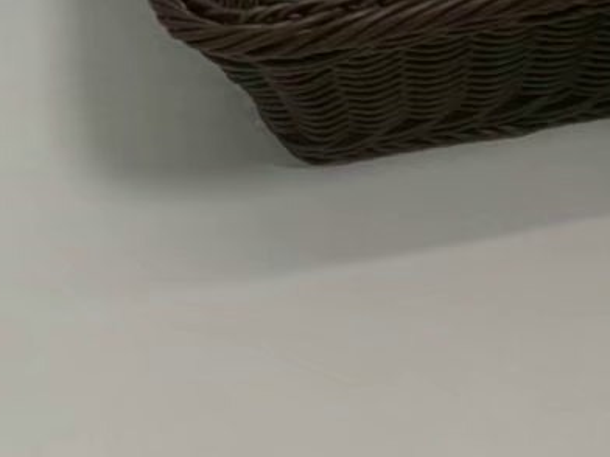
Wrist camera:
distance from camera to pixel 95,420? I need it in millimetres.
344
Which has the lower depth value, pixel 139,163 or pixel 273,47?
pixel 273,47
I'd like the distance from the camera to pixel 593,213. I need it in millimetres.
377
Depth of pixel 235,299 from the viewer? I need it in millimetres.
371
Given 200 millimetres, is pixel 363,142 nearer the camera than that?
no
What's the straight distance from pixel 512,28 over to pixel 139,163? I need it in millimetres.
165
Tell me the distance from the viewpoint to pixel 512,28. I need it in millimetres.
336
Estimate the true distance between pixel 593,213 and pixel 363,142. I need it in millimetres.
90
